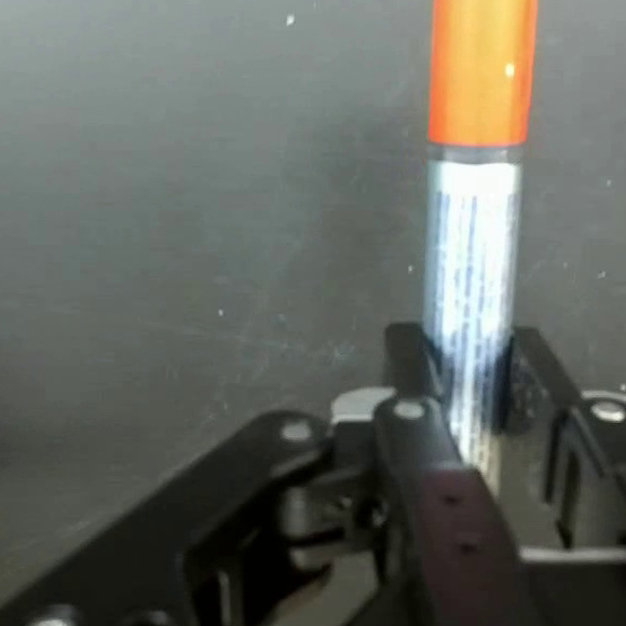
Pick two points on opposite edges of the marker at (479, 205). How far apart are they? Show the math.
Actual size ≈ 1.7 cm
Opposite edges: (429, 203), (517, 208)
Size in pixels = √((517 - 429)² + (208 - 203)²) = 88 px
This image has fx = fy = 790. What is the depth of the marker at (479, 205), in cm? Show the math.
Distance from the camera = focal length · actual size / size in pixels = 790 · 1.7 / 88 = 15.3 cm
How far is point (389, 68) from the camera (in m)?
0.242
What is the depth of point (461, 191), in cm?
15.3
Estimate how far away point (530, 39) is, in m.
0.147
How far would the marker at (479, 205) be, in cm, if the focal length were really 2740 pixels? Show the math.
Distance from the camera = focal length · actual size / size in pixels = 2740 · 1.7 / 88 = 52.9 cm
